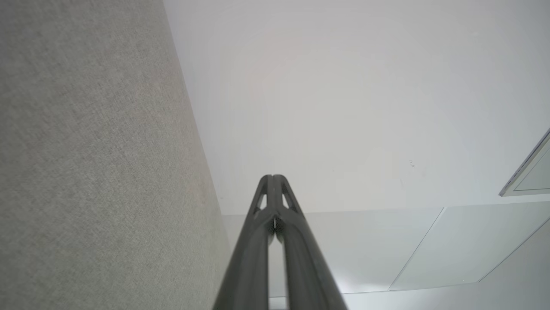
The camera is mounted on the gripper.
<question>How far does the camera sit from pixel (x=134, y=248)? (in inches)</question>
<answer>Around 7.9 in</answer>
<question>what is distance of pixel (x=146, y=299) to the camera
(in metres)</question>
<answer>Around 0.215 m</answer>
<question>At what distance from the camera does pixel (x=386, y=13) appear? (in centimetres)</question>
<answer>Around 40.8 cm</answer>
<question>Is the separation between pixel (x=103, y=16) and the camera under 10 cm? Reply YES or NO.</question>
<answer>NO</answer>
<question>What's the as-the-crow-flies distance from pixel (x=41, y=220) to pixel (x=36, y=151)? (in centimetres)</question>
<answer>Around 4.3 cm</answer>
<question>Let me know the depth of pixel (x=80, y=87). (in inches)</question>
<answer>Around 5.9 in</answer>
